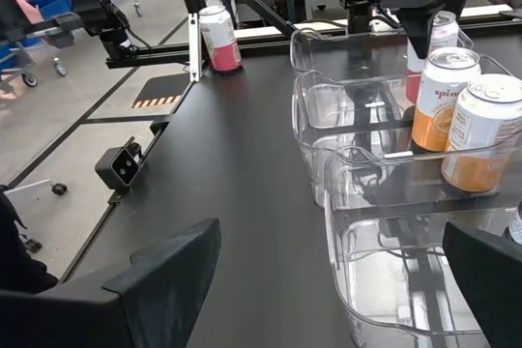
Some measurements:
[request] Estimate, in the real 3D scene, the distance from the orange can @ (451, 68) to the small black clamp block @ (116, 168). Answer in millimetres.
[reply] 445 mm
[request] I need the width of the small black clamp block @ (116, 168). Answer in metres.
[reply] 0.053 m
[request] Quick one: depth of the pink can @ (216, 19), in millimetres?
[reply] 646 mm
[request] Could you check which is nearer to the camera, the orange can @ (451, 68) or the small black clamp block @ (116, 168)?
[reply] the orange can
